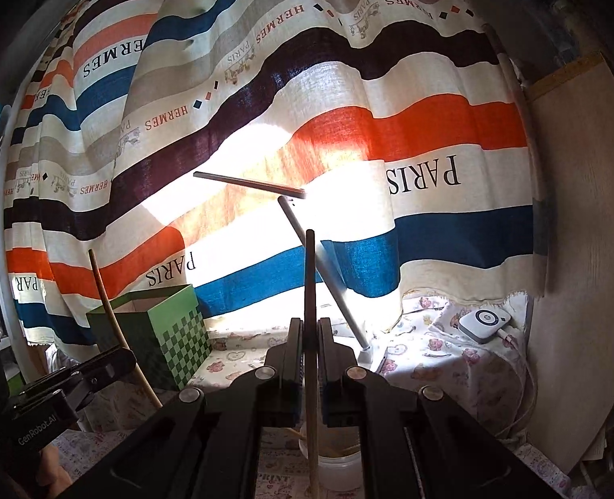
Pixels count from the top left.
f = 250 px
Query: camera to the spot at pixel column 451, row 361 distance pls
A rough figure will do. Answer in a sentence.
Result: The camera is separated from the spot at pixel column 451, row 361 by 268 millimetres.
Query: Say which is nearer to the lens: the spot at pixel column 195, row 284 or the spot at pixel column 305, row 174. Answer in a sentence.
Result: Between the spot at pixel column 305, row 174 and the spot at pixel column 195, row 284, the nearer to the camera turns out to be the spot at pixel column 305, row 174.
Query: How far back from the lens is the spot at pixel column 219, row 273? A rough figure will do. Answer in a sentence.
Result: The range from the camera to the spot at pixel column 219, row 273 is 416 millimetres.
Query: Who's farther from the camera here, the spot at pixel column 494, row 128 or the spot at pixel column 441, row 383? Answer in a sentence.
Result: Given the spot at pixel column 494, row 128 and the spot at pixel column 441, row 383, the farther one from the lens is the spot at pixel column 441, row 383.
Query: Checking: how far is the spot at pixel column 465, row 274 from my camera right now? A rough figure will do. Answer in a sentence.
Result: The range from the camera to the spot at pixel column 465, row 274 is 253 millimetres.
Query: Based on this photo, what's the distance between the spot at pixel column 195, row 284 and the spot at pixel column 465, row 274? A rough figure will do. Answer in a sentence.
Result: Going straight from the spot at pixel column 195, row 284 to the spot at pixel column 465, row 274 covers 438 millimetres.
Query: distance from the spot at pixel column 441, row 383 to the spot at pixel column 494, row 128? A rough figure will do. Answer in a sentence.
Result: The spot at pixel column 441, row 383 and the spot at pixel column 494, row 128 are 351 millimetres apart.
